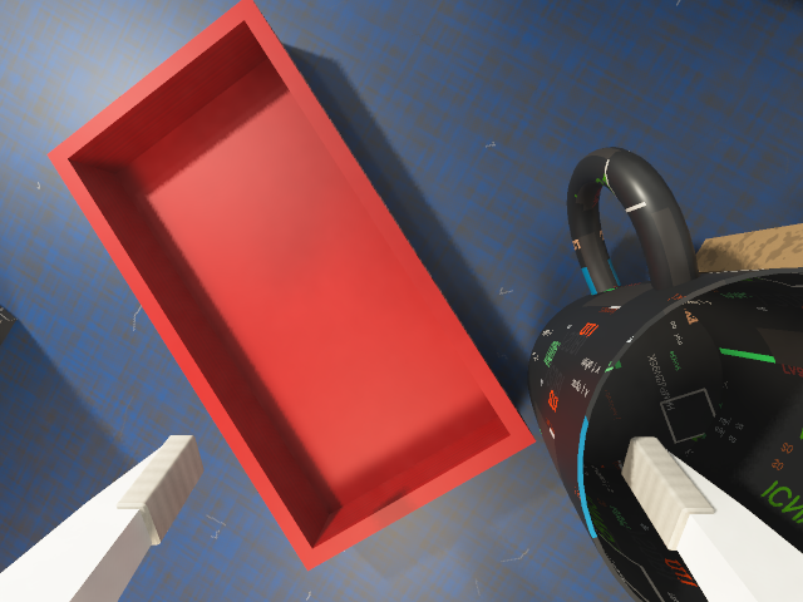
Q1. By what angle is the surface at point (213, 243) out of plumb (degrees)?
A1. ~90°.

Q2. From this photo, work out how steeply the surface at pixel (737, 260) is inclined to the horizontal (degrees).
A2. ~90°.

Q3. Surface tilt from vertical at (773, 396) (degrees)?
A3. ~6°.

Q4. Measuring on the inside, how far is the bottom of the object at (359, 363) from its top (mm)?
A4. ~22 mm.

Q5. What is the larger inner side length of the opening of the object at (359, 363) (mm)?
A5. ~176 mm.

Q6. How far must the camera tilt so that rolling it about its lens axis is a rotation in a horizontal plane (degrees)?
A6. ~7°.

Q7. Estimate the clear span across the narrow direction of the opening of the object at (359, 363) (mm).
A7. ~86 mm.

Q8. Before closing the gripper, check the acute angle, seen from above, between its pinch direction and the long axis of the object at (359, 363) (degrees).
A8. ~57°.

